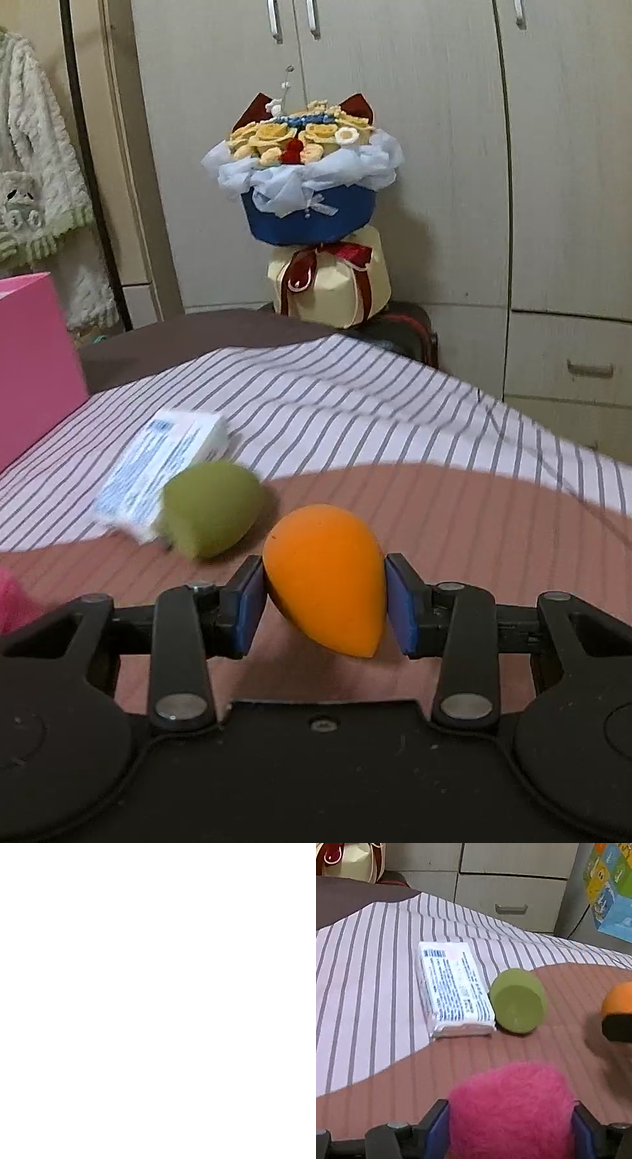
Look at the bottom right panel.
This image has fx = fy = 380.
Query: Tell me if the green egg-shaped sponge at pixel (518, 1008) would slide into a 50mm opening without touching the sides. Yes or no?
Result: Yes
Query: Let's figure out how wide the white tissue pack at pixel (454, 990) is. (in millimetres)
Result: 46mm
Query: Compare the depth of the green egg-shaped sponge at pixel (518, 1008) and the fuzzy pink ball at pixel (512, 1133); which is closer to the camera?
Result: The fuzzy pink ball
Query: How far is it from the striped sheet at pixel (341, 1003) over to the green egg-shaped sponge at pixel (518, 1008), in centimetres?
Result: 12.3cm
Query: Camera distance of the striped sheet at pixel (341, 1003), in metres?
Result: 0.244m
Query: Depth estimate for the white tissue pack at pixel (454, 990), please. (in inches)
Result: 9.7in
